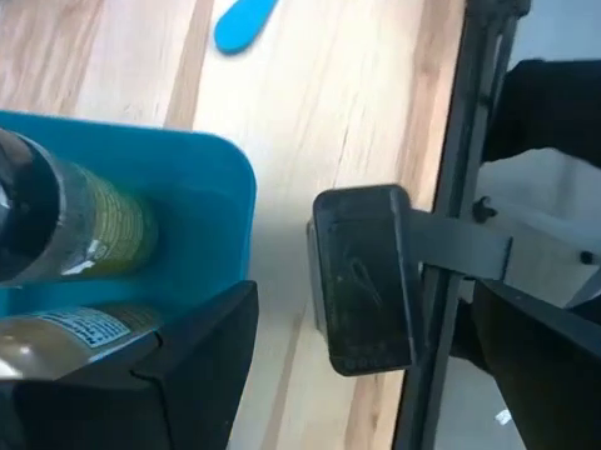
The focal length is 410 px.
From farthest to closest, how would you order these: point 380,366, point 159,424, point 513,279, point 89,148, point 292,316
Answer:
point 513,279 → point 292,316 → point 89,148 → point 380,366 → point 159,424

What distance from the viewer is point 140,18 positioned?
0.709 feet

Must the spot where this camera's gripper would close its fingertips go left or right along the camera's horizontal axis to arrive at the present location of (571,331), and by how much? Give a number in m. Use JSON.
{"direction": "right", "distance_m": 0.030}

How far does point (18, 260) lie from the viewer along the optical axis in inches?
4.29

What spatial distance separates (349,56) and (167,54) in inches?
3.73

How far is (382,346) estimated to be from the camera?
0.123 m

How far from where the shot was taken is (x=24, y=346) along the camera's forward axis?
3.80 inches

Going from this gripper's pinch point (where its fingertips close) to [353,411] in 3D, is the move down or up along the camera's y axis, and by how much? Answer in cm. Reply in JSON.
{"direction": "down", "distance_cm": 7.3}

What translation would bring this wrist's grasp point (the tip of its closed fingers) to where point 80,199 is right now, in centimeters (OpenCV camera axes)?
(-8.6, -2.8, 2.1)

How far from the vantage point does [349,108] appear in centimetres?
21.3

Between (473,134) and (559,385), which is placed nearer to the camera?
(559,385)

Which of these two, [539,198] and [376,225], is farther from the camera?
[539,198]

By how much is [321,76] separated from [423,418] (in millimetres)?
185

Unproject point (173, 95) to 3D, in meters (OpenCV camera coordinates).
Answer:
(-0.064, -0.066, 0.213)

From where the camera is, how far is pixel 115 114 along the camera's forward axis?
8.31 inches

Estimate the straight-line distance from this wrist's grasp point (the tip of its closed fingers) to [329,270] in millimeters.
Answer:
21

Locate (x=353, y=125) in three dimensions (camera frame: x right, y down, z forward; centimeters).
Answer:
(2.8, -5.2, 21.3)

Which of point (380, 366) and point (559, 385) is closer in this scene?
point (559, 385)

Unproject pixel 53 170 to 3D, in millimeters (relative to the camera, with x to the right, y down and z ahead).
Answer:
(-69, -15, 120)

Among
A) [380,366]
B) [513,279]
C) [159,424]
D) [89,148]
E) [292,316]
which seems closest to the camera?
[159,424]

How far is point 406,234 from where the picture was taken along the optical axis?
0.413ft

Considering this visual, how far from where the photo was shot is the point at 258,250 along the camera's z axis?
20.6 centimetres

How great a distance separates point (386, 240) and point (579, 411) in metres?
0.069

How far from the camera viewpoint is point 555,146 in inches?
22.37

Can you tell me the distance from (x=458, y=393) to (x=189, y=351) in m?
1.005

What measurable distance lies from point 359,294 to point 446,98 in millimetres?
142

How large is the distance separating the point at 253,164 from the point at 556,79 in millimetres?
521
